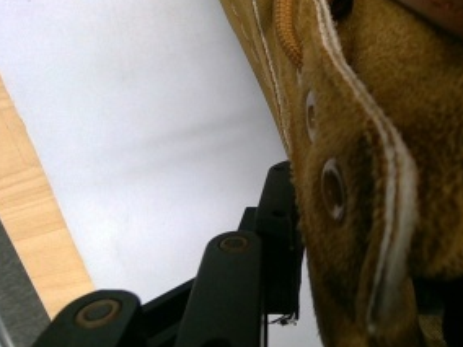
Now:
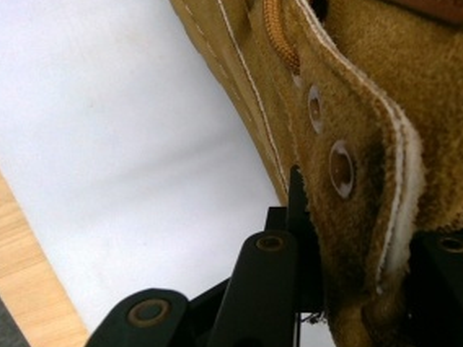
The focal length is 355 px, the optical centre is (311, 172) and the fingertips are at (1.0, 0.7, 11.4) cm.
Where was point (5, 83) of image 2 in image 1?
[40, 48]
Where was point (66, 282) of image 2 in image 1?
[83, 252]
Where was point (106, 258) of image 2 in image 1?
[124, 232]
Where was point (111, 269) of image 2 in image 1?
[128, 244]
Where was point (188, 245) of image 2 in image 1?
[203, 226]
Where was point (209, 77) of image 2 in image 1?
[243, 60]
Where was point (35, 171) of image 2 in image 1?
[61, 139]
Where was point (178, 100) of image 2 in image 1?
[209, 79]
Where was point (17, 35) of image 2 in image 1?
out of view
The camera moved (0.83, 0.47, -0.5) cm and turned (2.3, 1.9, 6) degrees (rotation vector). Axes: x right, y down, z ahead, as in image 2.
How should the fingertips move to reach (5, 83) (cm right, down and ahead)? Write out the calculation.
Same point in image 1: (40, 48)
Lens distortion: small
Without the rotation = (40, 48) rotated by (-2.3, -1.9, -6) degrees = (13, 91)
Parallax in x = 13 - 5 = 8 px, too small to triangulate
Depth ≈ 17.7 cm
Right of the camera ≈ -15.4 cm
Down from the camera ≈ -4.5 cm
From the fingertips = (right, down, depth) - fingertips = (-15.4, -4.5, 17.7) - (1.0, 0.7, 11.4) = (-16.4, -5.2, 6.3) cm
Is that point where the fingertips would close? no
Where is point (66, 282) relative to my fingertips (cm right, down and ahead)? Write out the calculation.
Same point in image 1: (83, 252)
Lens distortion: small
Without the rotation = (83, 252) rotated by (-2.3, -1.9, -6) degrees = (74, 294)
Parallax in y = 294 - 282 = 12 px
Pixels from centre = 294 - 172 = 122 px
Depth = (focal length · move down - pixels from centre · move ahead) / parallax = (355 · 0.47 - 122 · (-0.5)) / 12 = (166.85 - (-61)) / 12 = 227.85 / 12 = 19.0 cm
Right of the camera ≈ -13.3 cm
Down from the camera ≈ 5.9 cm
From the fingertips = (right, down, depth) - fingertips = (-13.3, 5.9, 19.0) - (1.0, 0.7, 11.4) = (-14.3, 5.2, 7.6) cm
Is that point where the fingertips would close? no
